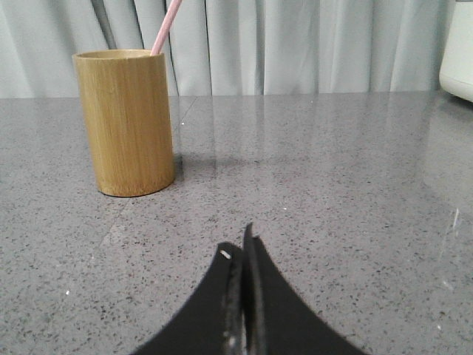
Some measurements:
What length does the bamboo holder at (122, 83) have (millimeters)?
151 millimeters.

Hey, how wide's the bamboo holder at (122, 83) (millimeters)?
76 millimeters.

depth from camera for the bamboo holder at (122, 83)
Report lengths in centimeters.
31.4 centimeters.

